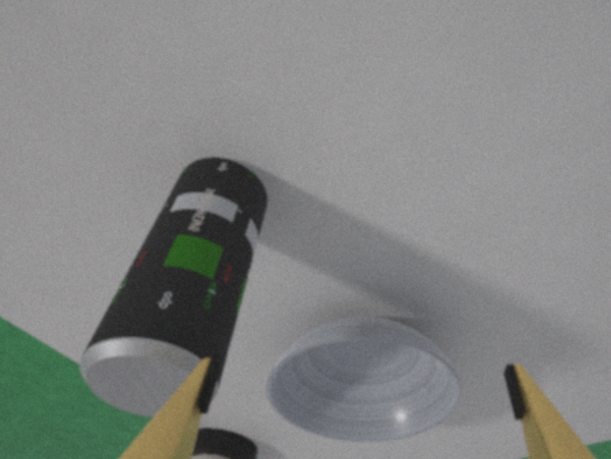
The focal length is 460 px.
Q1. Tell me which is closer to the gripper: the bowl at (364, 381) or the can. Return JSON.
A1. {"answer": "can"}

Q2. Distance from the jaw tips to the point at (232, 130) along the approach axis (millimetres)? No need to be exact. Return JSON.
A2. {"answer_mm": 152}

Q3. Does reaching the point at (232, 130) mean moving the hand left or right? Return JSON.
A3. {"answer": "left"}

